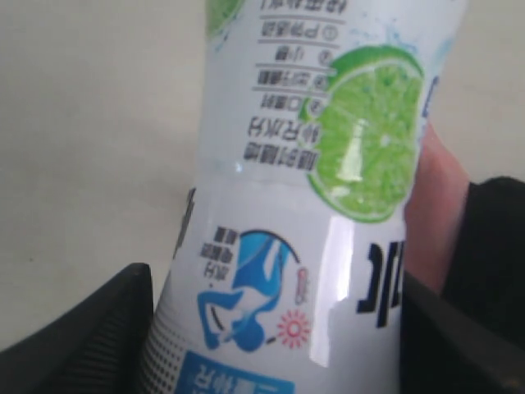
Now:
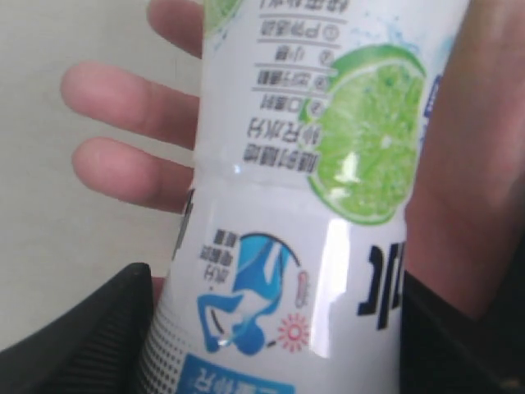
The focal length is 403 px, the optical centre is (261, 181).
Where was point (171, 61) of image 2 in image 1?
hidden
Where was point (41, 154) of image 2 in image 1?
[146, 236]
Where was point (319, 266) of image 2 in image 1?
moved
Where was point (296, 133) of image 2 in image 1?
moved
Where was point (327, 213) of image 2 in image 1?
moved
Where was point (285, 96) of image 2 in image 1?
moved
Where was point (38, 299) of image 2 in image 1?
hidden
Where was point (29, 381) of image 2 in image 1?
on the gripper
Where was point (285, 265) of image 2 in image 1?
moved
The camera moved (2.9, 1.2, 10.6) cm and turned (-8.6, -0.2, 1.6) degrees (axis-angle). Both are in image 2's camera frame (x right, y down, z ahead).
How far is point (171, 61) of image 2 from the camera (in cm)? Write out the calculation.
In image 1: hidden, so can't triangulate
Depth by eye ≈ 21.0 cm
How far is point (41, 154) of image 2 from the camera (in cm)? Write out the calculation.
In image 1: (146, 236)
Lens distortion: small
With the camera's turn undone = (146, 236) rotated by (8.6, 0.2, -1.6) degrees = (149, 178)
Disparity in x = 149 - 41 = 108 px
Pixels from centre = 149 - 261 = -112 px
Depth = (focal length · move right - pixels from centre · move ahead) / disparity = (403 · 2.9 - (-112) · 10.6) / 108 = (1168.7 - (-1187.2)) / 108 = 2355.9 / 108 = 21.8 cm
